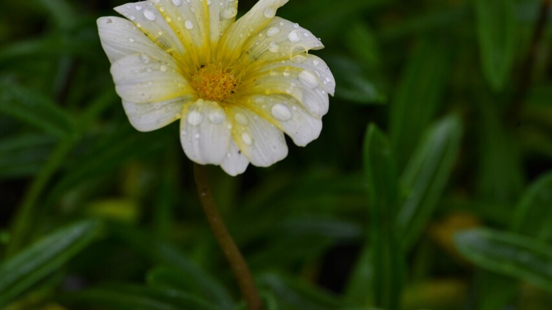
Query: Let me know the depth of the yellow center near (214, 83). Tell me briefly.
Result: That's 187 mm.
Query: The thin brown stick near (541, 19) and the white flower near (218, 70): which one is nearer to the camera? Tell me briefly.
Result: Going with the white flower.
Query: Give me the depth of the wet petal near (184, 12). Tell me briefly.
Result: It's about 185 mm away.
